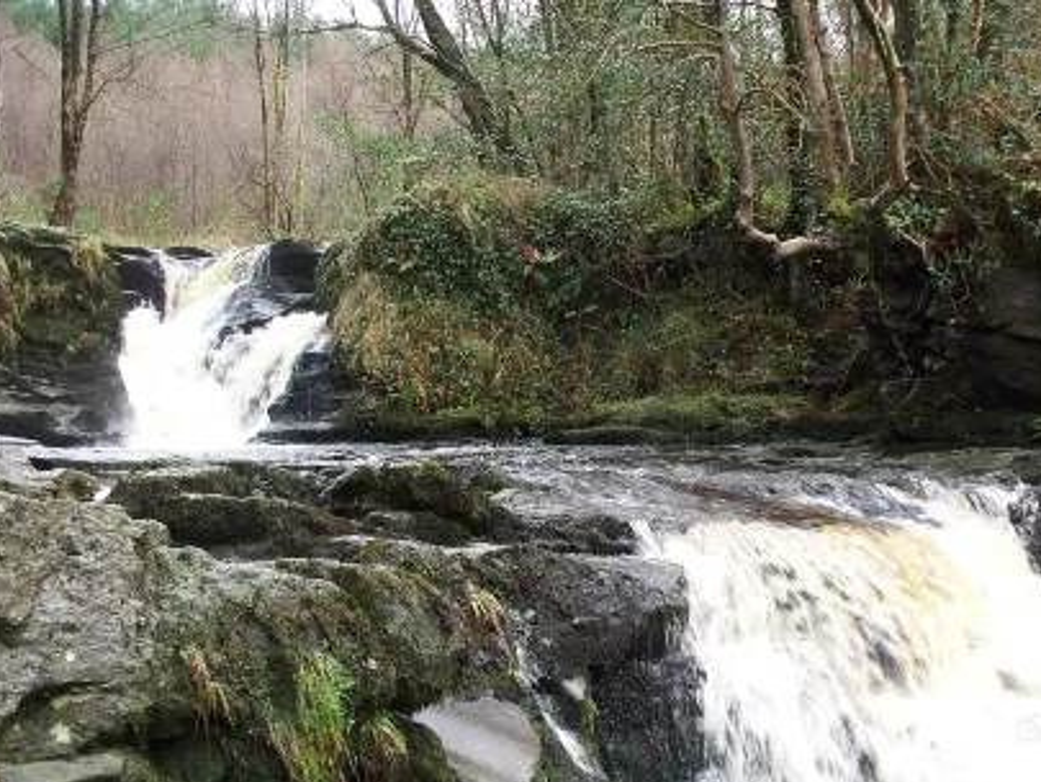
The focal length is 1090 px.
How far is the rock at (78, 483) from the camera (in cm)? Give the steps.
Opposite edges: (53, 478), (98, 491)
Physical span ≈ 21.0 cm
Apparent span = √((98 − 53)² + (491 − 478)²) = 47 px
Depth = focal length × physical span / apparent span = 1090 × 21.0 / 47 = 487.0 cm
